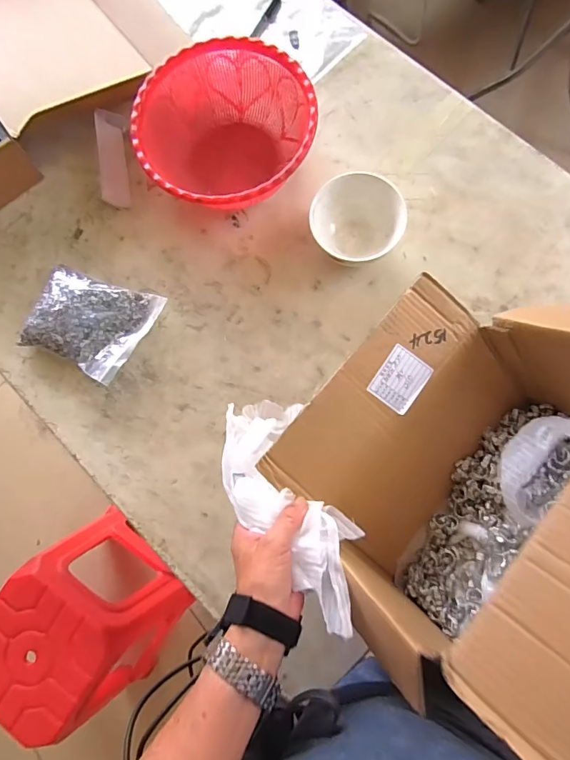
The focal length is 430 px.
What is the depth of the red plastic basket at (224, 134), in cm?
62.8
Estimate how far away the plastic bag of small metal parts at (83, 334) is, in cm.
63.0
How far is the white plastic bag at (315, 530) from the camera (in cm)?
43.5
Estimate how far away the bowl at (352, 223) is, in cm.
60.1
